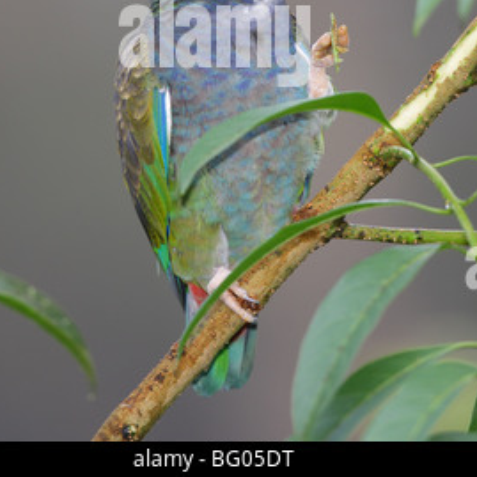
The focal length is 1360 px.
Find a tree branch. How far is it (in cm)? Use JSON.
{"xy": [401, 234], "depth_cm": 53.5}
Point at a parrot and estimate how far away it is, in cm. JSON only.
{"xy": [211, 96], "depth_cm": 73.3}
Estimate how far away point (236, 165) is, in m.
0.723
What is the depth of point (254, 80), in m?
0.732
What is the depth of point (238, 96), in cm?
73.1
